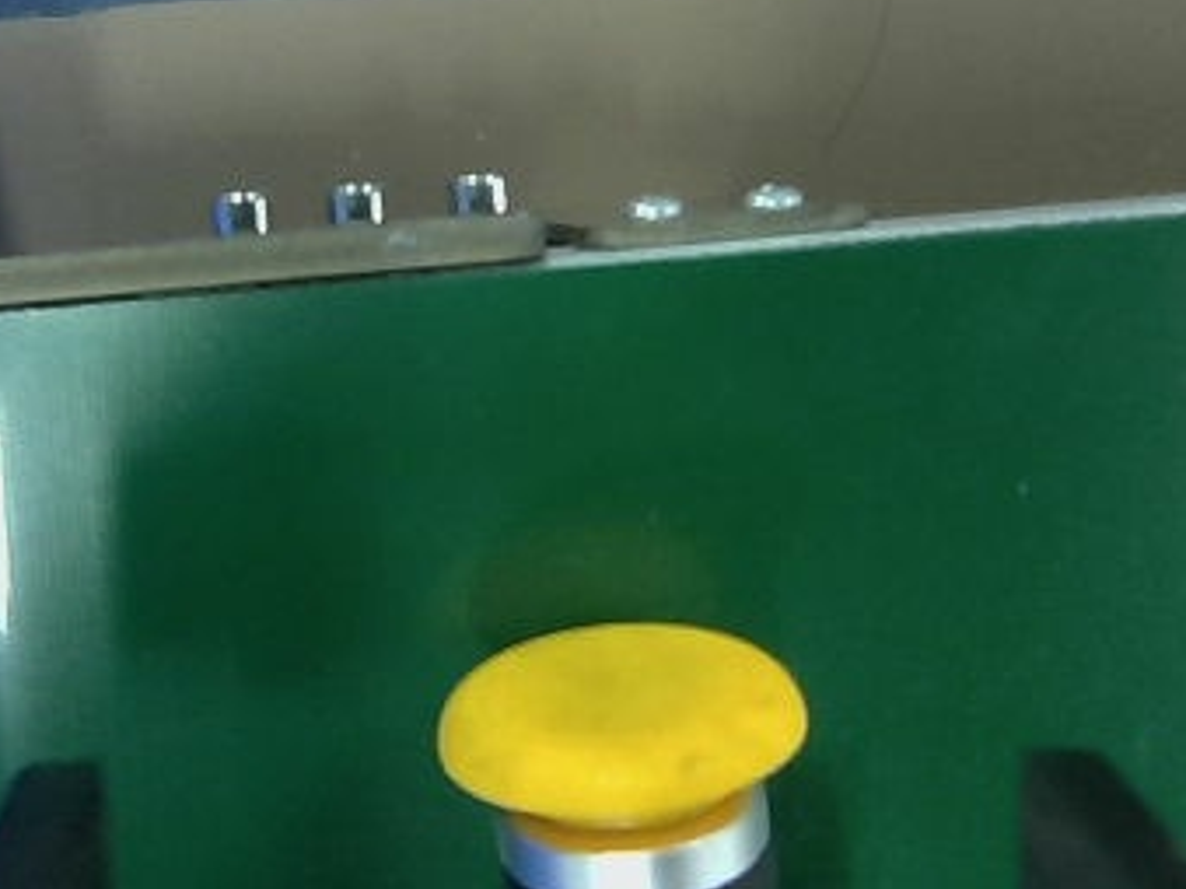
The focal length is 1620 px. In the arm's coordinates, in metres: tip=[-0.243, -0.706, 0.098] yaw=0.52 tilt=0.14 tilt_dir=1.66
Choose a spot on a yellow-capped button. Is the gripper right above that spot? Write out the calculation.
Yellow-capped button: at (631, 722)
Going straight down, the gripper lands at: (534, 765)
Error right in the image ~ 0.011 m
Error up in the image ~ 0.004 m
Image right, in the arm's axes = (cos(yaw), sin(yaw)) = (cos(0.52), sin(0.52)) = (0.868, 0.497)
Image up, in the arm's axes = (-sin(yaw), cos(yaw)) = (-0.497, 0.868)
Move = error right * image right + error up * image up = 0.011 * (0.868, 0.497) + 0.004 * (-0.497, 0.868) = (0.008, 0.009) m
Target = tip + move = (-0.243, -0.706) + (0.008, 0.009) = (-0.235, -0.697) m
Length of the move = sqrt(0.008**2 + 0.009**2) = 0.012 m
Lined up (within 0.02 m)? 0.012 < 0.02, so yes
